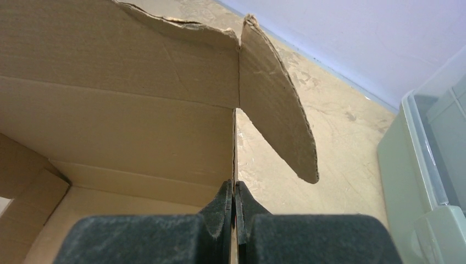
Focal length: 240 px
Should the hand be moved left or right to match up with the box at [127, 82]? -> left
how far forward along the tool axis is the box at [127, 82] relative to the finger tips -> 0.8 in
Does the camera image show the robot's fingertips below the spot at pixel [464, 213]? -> no
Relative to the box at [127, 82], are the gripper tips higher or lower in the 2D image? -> lower
